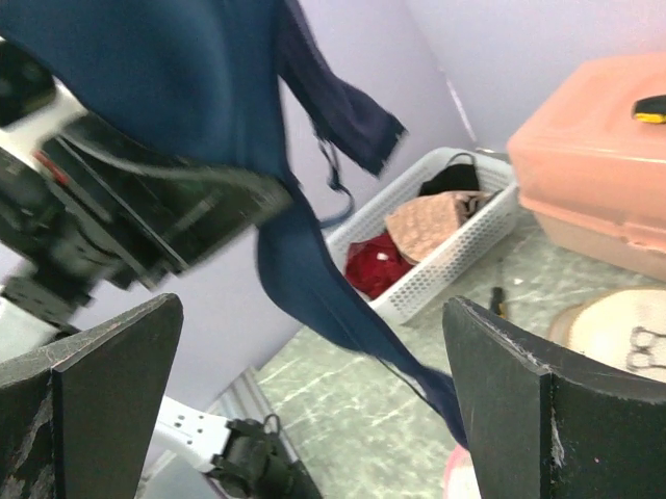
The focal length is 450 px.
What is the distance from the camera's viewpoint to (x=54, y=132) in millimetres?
228

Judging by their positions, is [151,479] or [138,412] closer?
[138,412]

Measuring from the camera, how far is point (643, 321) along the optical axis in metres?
0.521

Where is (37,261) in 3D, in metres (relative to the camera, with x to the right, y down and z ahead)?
(-0.211, 0.009, 0.318)

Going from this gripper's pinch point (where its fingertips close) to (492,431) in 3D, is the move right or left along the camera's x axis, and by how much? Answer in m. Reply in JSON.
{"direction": "right", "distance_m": 0.044}

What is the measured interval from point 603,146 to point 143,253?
19.06 inches

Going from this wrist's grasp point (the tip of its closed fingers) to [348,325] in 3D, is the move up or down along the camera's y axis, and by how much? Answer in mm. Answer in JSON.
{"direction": "down", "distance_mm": 26}

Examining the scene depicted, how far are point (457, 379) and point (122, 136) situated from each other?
20.2cm

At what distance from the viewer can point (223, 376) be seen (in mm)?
924

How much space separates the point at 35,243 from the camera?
30.8 centimetres

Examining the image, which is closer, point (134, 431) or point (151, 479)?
point (134, 431)

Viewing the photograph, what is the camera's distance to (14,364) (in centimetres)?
8.8

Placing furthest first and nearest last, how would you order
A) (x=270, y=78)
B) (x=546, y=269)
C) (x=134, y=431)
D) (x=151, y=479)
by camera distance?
(x=151, y=479)
(x=546, y=269)
(x=270, y=78)
(x=134, y=431)

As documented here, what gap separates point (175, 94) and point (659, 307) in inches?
22.11

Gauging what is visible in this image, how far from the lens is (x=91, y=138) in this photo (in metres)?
0.227

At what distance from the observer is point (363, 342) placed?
0.262 metres

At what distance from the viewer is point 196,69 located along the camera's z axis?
20.5 cm

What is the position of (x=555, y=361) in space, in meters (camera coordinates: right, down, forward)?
(0.043, 0.022, 0.087)

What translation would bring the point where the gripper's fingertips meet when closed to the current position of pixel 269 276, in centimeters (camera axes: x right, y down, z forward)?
(-3.0, -0.3, 11.3)

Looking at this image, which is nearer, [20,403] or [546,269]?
[20,403]

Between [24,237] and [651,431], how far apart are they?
35.0 centimetres

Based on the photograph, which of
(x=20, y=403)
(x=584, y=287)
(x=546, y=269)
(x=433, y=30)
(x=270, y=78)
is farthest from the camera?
(x=433, y=30)

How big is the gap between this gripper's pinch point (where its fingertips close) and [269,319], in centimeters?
80.4

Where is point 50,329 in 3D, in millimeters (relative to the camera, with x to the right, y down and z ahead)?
(-235, 66, 370)

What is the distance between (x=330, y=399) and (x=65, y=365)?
0.709 m

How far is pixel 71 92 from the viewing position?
223 millimetres

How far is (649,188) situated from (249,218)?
1.443 ft
